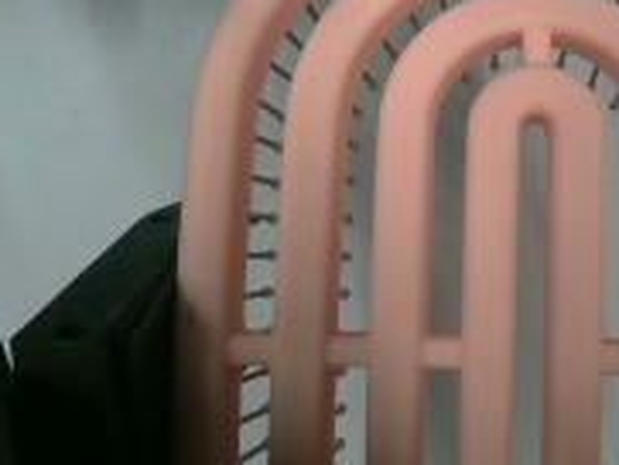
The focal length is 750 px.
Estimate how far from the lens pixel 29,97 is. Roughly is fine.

16 cm

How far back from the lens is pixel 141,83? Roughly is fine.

15 cm

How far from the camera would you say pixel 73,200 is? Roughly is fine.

16 cm

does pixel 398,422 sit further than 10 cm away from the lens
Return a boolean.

False

